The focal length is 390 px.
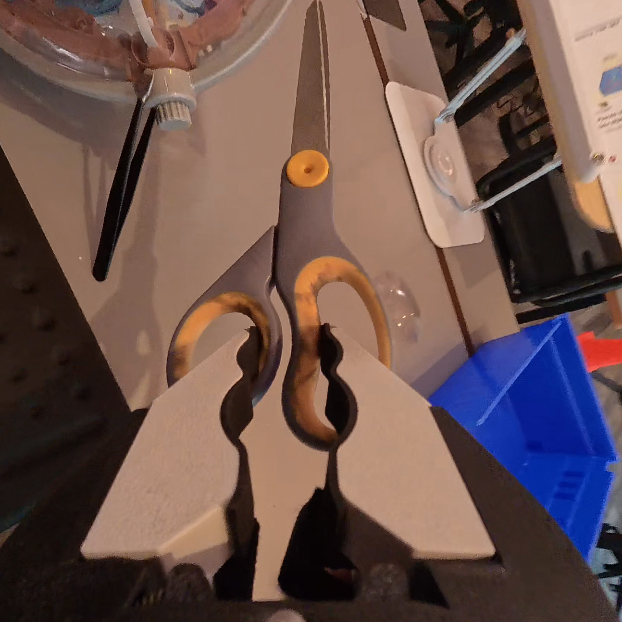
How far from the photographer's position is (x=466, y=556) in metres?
0.059

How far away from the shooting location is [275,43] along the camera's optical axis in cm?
43.7

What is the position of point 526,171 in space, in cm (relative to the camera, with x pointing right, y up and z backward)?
(71.4, 44.4, -143.4)

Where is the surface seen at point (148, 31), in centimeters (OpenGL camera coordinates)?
(-7.8, 12.9, -20.1)

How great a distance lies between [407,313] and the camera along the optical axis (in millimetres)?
464

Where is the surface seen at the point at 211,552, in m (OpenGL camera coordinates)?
(-0.018, -0.044, -0.063)

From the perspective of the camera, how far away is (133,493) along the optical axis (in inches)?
2.59

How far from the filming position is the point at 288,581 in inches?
10.37

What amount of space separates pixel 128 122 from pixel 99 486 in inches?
11.82

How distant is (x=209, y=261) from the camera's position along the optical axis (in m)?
0.310

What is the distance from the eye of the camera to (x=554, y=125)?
46.2cm

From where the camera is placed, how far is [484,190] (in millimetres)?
1518

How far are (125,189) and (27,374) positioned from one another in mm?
124

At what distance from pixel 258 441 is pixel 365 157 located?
14.01 inches

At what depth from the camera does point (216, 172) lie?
339mm
